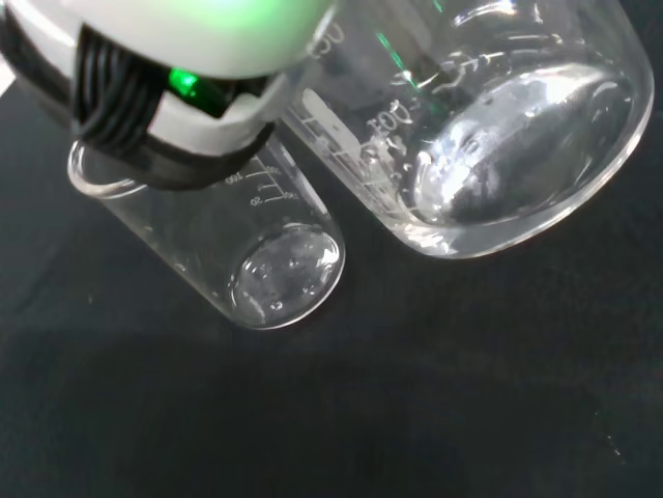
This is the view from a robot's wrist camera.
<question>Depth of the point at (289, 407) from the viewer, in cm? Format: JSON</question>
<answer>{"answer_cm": 24.1}</answer>
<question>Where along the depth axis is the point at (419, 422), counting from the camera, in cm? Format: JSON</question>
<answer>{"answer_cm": 21.6}</answer>
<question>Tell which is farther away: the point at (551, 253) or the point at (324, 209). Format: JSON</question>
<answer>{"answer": "point at (324, 209)"}</answer>
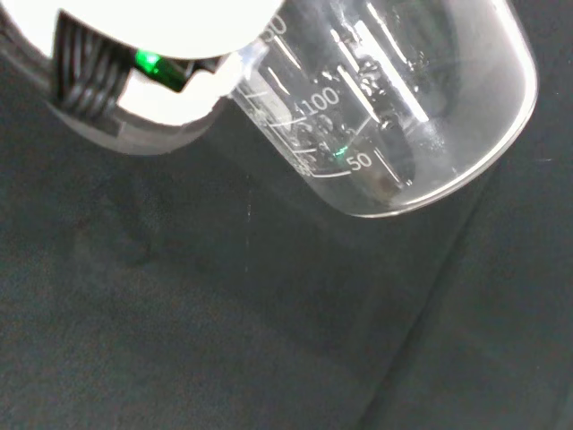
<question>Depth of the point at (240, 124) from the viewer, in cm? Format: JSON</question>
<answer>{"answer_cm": 29.2}</answer>
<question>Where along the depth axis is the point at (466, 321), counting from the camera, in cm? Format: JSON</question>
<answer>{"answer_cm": 41.8}</answer>
